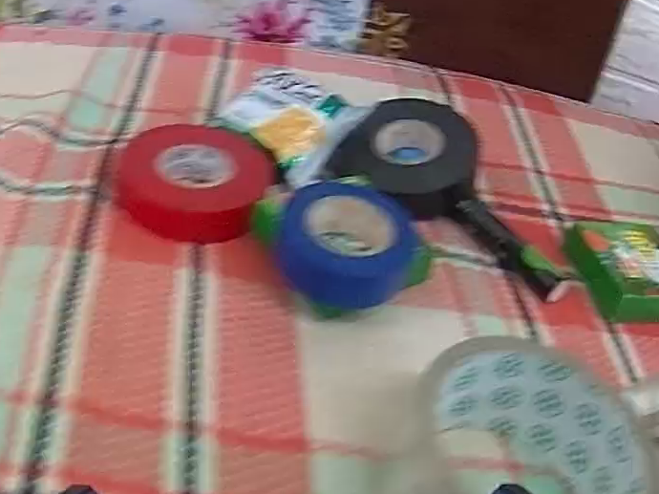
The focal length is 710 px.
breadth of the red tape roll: 7 centimetres.
